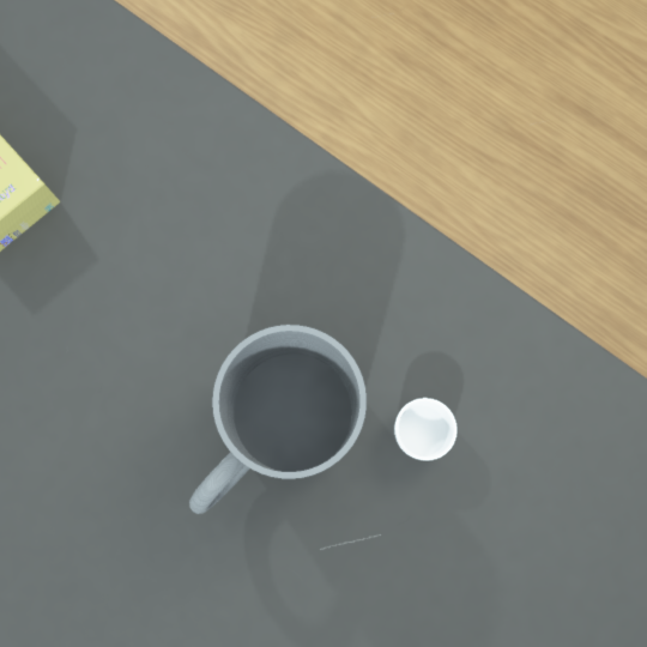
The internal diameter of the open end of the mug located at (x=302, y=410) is 0.069 m.
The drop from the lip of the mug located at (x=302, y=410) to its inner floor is 0.065 m.
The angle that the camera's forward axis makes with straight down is 12°.
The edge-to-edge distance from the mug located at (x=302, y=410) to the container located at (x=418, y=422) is 0.021 m.
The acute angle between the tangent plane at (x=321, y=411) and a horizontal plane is 0°.
